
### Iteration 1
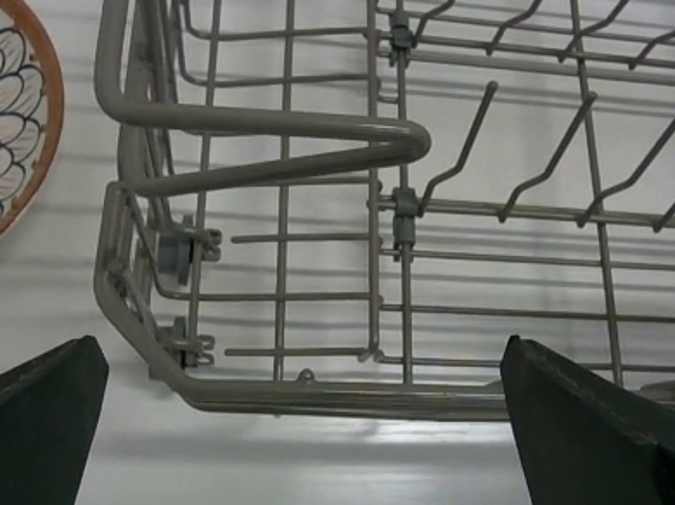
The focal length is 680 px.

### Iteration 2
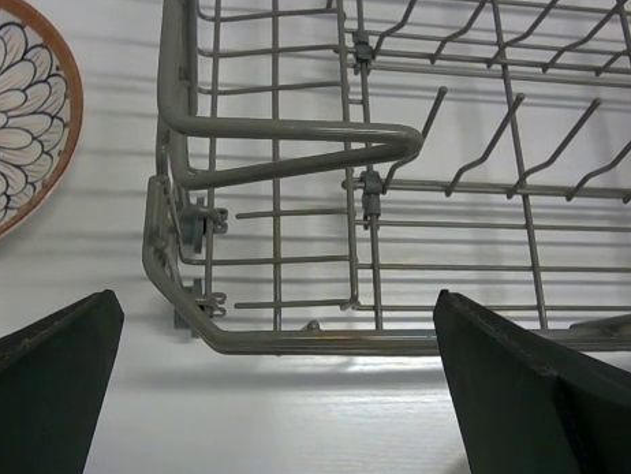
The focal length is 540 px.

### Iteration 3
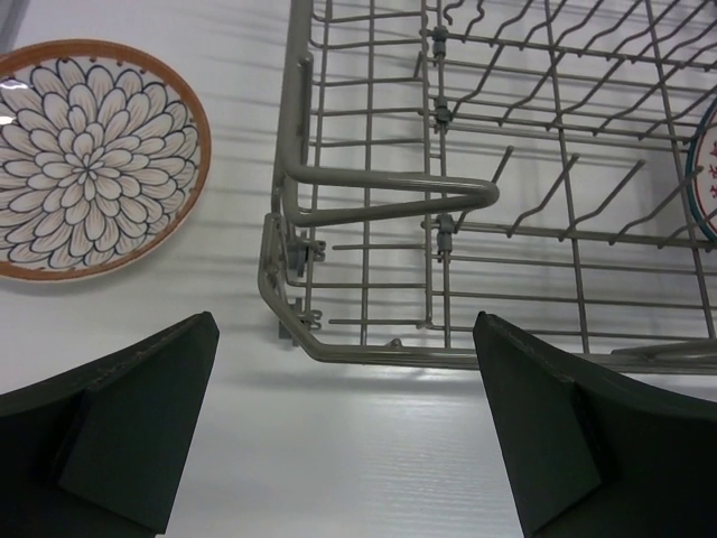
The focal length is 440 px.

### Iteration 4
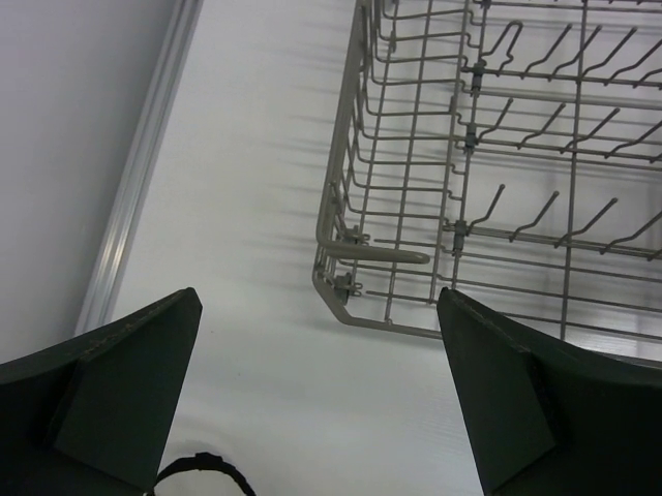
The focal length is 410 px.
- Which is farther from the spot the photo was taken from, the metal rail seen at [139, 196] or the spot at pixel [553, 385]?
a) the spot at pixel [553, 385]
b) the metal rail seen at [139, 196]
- b) the metal rail seen at [139, 196]
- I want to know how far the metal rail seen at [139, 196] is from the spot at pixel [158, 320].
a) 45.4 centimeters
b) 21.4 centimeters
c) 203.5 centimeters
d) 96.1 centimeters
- a) 45.4 centimeters
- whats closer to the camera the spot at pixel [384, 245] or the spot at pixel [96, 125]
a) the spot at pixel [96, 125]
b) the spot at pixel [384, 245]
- b) the spot at pixel [384, 245]
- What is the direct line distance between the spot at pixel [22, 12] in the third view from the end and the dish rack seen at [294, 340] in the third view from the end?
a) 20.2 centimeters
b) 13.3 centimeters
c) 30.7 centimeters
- c) 30.7 centimeters
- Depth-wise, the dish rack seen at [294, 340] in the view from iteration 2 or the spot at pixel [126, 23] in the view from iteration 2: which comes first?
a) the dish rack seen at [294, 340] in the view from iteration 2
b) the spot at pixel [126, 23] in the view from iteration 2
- a) the dish rack seen at [294, 340] in the view from iteration 2
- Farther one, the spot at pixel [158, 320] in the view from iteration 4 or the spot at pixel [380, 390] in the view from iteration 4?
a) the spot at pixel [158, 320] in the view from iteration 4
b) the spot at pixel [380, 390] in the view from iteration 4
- b) the spot at pixel [380, 390] in the view from iteration 4
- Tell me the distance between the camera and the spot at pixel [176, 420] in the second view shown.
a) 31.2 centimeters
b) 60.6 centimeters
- a) 31.2 centimeters
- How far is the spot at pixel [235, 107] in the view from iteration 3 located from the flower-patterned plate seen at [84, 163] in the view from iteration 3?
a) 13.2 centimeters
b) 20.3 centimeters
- a) 13.2 centimeters
